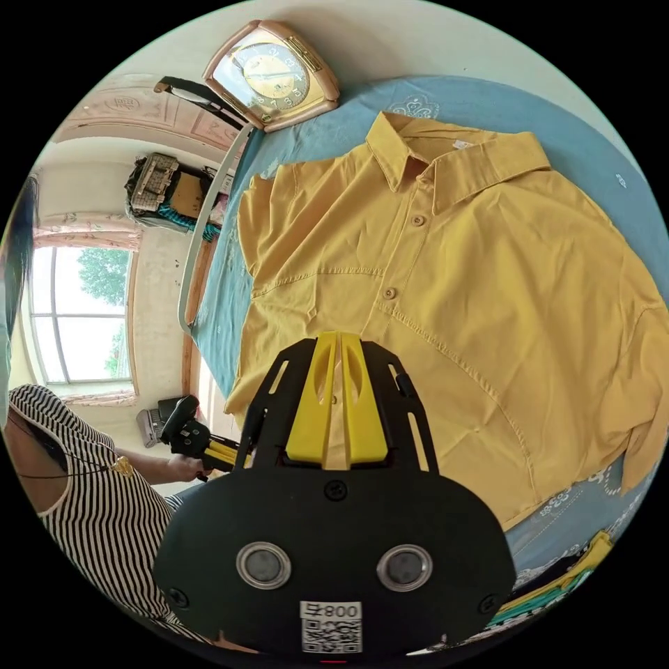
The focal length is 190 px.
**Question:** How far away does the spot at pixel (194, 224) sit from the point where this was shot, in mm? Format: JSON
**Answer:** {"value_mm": 1449}

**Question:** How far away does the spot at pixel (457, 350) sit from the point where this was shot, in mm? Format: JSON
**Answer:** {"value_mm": 174}

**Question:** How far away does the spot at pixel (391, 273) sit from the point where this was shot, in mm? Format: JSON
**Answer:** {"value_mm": 218}

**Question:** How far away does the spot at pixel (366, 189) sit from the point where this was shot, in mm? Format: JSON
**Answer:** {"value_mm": 224}

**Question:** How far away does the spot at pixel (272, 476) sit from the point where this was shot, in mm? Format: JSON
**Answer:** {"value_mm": 46}

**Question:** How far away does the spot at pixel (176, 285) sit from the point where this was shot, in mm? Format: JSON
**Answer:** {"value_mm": 2119}

